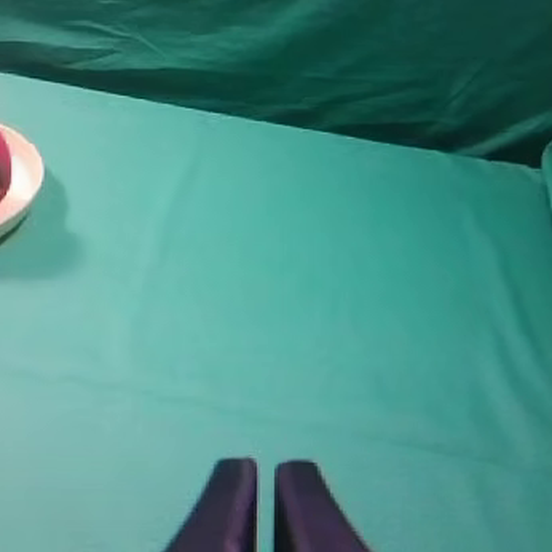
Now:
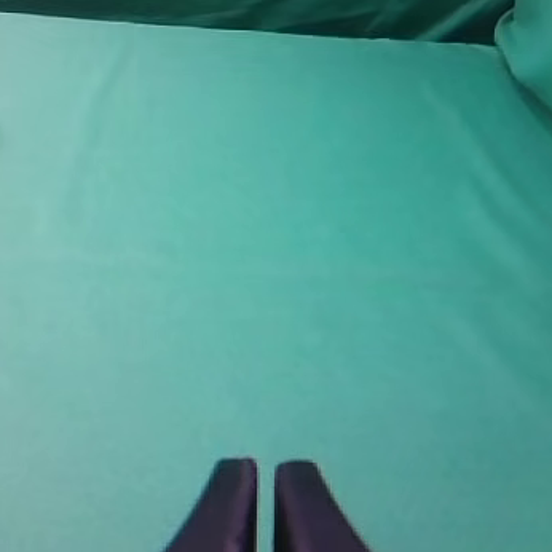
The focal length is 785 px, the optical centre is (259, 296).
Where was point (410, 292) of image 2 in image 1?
[423, 456]
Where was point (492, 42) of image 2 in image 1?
[538, 165]
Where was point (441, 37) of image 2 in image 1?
[491, 152]
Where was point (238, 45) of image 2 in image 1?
[302, 149]
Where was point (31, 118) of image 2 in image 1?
[111, 224]
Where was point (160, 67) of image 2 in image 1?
[229, 171]
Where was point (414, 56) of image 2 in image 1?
[462, 177]
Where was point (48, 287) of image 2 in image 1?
[116, 418]
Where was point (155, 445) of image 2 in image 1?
out of view
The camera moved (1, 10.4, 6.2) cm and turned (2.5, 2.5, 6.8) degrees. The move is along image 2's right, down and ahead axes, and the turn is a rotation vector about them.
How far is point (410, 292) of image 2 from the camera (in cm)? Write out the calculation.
Same point in image 1: (423, 456)
Lens distortion: small
Without the rotation = (423, 456) rotated by (-2.5, -2.5, -6.8) degrees = (409, 472)
Parallax in y = 472 − 292 = 180 px
Pixels from centre = 472 − 296 = 176 px
Depth = (focal length × move down − pixels from centre × move ahead) ÷ parallax = (785 × 10.4 − 176 × 6.2) ÷ 180 = (8164 − 1091.2) ÷ 180 = 7072.8 ÷ 180 = 39.3 cm
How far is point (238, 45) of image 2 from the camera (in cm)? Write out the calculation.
Same point in image 1: (302, 149)
Lens distortion: small
Without the rotation = (302, 149) rotated by (-2.5, -2.5, -6.8) degrees = (252, 182)
Parallax in y = 182 − 45 = 137 px
Pixels from centre = 182 − 296 = -114 px
Depth = (focal length × move down − pixels from centre × move ahead) ÷ parallax = (785 × 10.4 − (-114) × 6.2) ÷ 137 = (8164 − (-706.8)) ÷ 137 = 8870.8 ÷ 137 = 64.8 cm
